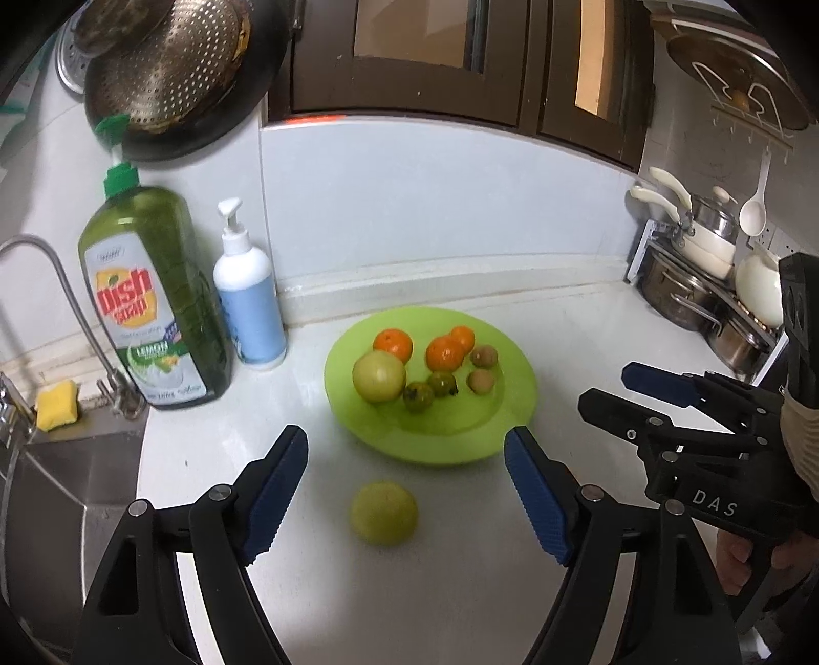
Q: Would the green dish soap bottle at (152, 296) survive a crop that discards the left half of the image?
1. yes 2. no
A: 2
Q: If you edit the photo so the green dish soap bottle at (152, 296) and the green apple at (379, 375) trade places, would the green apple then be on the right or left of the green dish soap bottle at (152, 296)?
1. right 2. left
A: 2
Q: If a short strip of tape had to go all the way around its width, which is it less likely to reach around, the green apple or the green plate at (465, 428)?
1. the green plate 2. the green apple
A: 1
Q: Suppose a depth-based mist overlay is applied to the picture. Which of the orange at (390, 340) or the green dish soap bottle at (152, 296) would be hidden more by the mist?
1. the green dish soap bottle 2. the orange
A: 2
